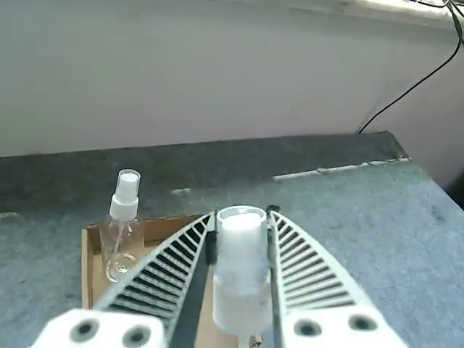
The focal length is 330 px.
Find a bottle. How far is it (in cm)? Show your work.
Position in the image: (121, 231)
Endpoints: (101, 226), (140, 224)
Size in pixels = √((140 − 101)² + (226 − 224)²) = 39 px
Actual size ≈ 3.5 cm
Distance = focal length × actual size / size in pixels = 330 × 3.5 / 39 = 29.6 cm
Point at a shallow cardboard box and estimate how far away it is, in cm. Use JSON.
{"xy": [160, 228], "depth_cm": 38.9}
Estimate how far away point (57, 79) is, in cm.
39.0
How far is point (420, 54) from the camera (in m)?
0.60
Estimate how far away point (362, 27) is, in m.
0.50
